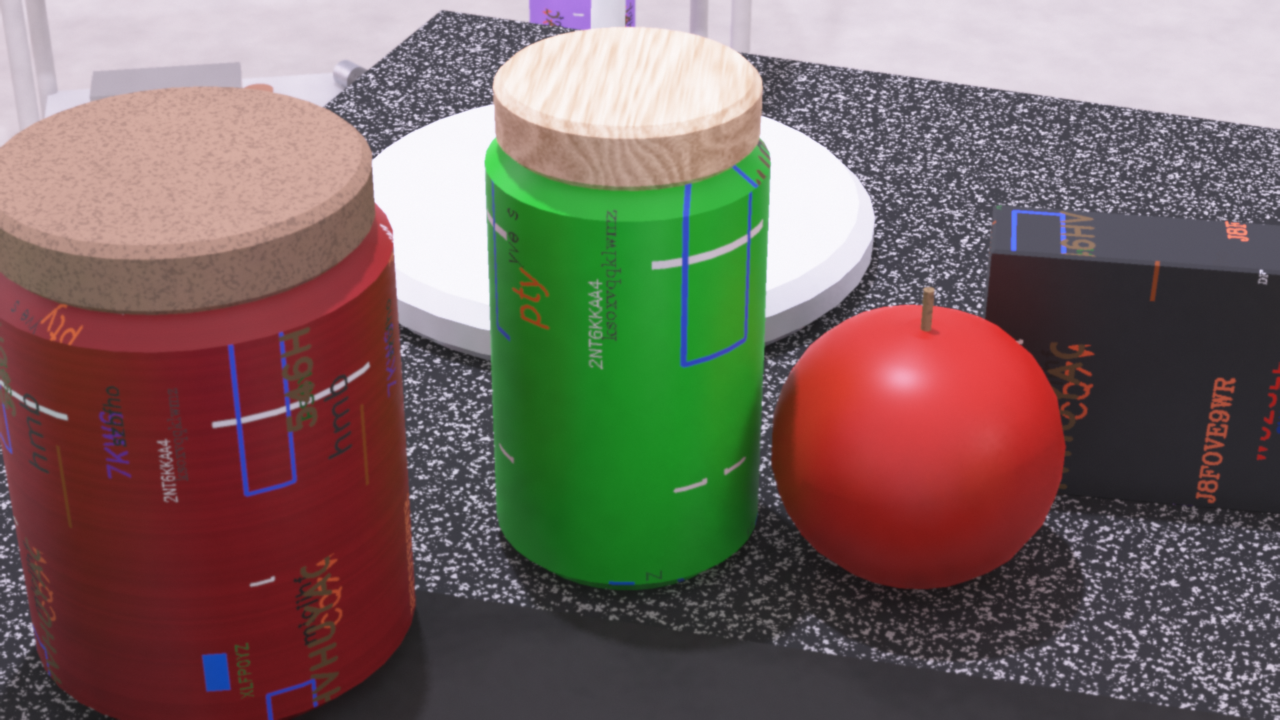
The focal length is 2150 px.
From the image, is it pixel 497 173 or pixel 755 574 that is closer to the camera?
pixel 497 173

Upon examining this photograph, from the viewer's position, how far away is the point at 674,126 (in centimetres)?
44.9

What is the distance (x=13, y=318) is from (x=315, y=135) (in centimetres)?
7.2

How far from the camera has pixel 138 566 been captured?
43.2cm

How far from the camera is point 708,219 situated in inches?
18.09

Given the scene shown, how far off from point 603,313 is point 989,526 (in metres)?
0.10

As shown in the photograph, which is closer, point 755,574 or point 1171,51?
point 755,574

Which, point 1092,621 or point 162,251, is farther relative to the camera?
point 1092,621

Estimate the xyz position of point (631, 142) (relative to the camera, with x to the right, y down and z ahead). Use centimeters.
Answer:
(-0.2, -4.5, 44.8)

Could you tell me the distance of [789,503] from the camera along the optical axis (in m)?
0.50

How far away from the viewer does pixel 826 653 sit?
486 millimetres

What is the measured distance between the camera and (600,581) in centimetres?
50.3

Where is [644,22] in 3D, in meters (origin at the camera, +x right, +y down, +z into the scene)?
(0.005, -0.386, 2.459)

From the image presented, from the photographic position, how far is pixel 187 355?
1.336ft

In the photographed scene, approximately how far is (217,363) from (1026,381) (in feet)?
0.61

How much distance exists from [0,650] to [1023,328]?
9.94 inches

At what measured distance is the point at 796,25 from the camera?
245.3cm
